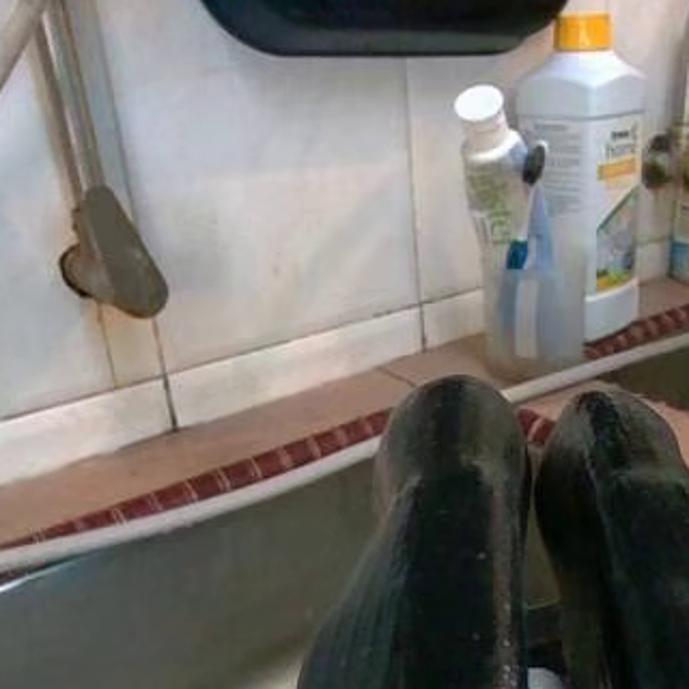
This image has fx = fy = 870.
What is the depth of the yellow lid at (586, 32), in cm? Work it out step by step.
True size ≈ 3.8 cm
Edge pixels: (556, 32), (610, 32)
Size in pixels = 610 - 556 = 54 px
Distance = focal length * true size / size in pixels = 870 * 3.8 / 54 = 61.2 cm
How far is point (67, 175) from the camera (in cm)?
44.2
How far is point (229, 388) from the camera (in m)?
0.552
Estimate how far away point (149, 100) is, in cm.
47.6
